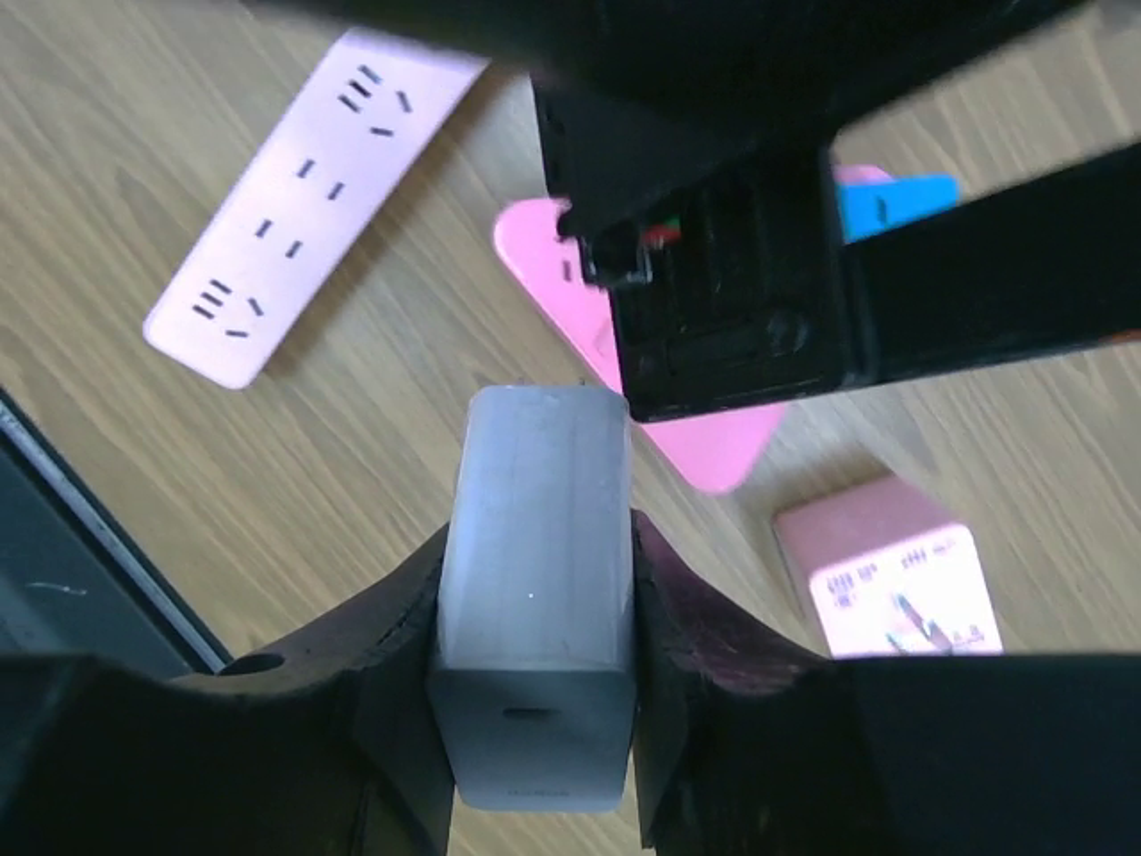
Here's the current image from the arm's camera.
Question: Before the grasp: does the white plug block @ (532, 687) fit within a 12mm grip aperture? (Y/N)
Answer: N.

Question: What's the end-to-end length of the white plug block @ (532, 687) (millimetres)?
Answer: ~75mm.

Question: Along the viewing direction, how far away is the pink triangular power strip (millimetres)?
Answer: ~264mm.

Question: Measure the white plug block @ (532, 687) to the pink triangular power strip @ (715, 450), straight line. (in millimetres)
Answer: ~180mm.

